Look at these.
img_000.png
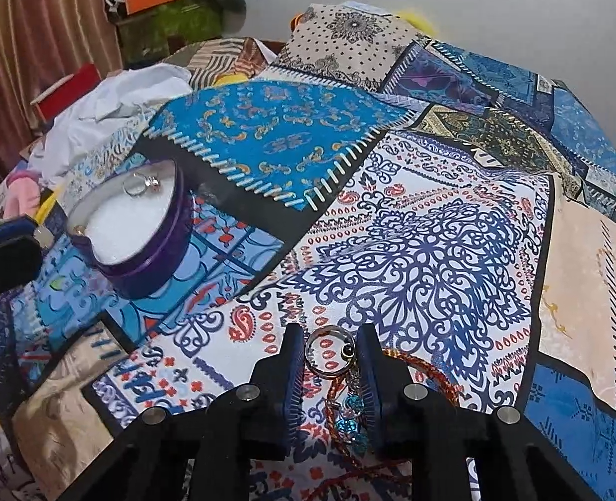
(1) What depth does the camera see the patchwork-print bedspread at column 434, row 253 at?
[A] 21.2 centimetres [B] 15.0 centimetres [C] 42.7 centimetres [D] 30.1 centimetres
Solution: B
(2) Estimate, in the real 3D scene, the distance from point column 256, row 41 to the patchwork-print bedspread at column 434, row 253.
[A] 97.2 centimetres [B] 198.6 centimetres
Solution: A
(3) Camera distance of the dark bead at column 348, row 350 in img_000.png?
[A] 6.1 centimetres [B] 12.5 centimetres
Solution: B
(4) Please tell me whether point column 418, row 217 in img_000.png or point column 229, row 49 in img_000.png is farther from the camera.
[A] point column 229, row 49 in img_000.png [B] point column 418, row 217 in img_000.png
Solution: A
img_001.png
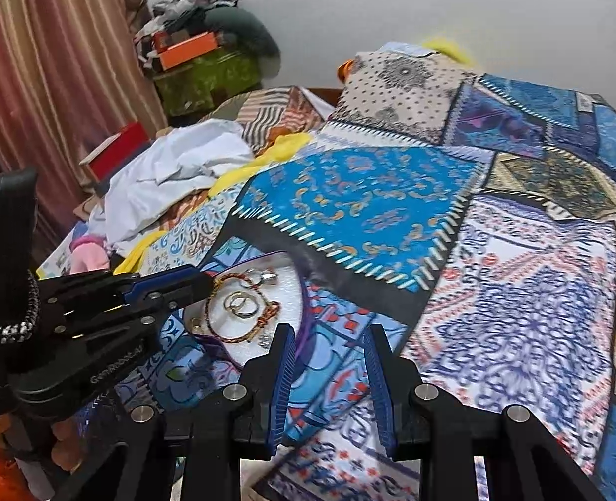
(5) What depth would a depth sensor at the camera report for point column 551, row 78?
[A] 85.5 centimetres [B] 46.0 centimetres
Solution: A
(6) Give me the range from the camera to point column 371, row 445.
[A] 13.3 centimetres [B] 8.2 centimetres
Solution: A
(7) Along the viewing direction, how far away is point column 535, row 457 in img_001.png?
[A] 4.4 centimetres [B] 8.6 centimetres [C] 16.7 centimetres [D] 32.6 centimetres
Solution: A
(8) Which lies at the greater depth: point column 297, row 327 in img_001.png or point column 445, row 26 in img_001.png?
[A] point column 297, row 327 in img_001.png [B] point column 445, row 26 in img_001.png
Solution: B
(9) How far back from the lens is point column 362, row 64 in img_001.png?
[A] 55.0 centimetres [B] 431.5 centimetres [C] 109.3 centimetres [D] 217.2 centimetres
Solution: A
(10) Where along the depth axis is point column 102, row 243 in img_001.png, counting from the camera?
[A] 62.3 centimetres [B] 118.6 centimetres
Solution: A
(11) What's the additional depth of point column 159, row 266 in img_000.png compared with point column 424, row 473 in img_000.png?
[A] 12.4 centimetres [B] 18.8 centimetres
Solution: A
